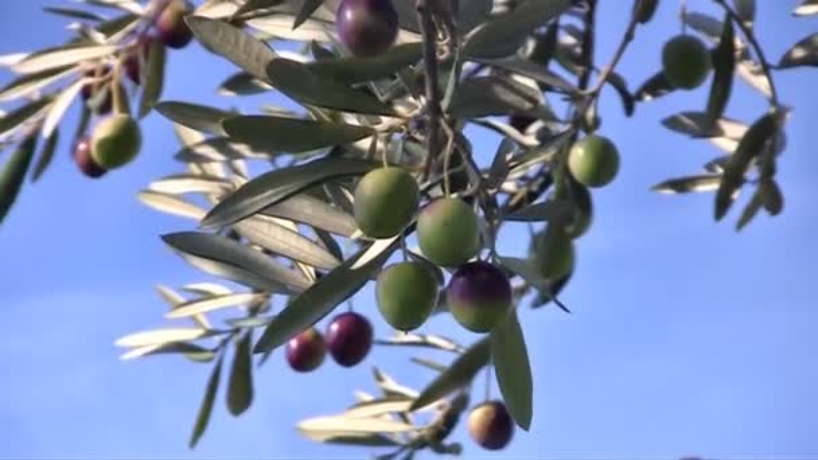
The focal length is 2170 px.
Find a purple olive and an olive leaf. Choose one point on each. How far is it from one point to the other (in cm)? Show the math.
Purple olive: pixel (479, 296), depth ~ 59.9 cm
Olive leaf: pixel (281, 187), depth ~ 61.1 cm
Offset in the image plane ~ 6.3 cm
Depth offset = 61.1 - 59.9 = 1.2 cm
Straight-line distance = sqrt(offset in the image plane**2 + depth offset**2) = sqrt(6.3**2 + 1.2**2) = 6.4 cm
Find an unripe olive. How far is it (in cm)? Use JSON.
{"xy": [385, 202], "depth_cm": 57.9}
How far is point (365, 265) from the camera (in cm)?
62.8
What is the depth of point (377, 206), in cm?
57.9
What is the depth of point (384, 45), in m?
0.599
